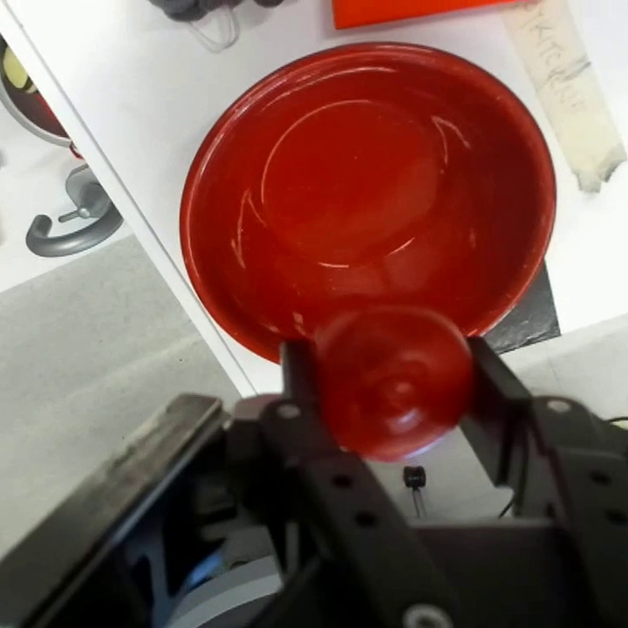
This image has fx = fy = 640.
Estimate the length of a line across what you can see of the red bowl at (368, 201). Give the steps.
Real span ≈ 15.2 cm
Opposite edges: (181, 220), (552, 171)
Span in the image = √((552 - 181)² + (220 - 171)²) = 374 px
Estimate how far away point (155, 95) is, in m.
0.290
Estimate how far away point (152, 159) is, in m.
0.305
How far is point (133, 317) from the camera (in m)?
1.385
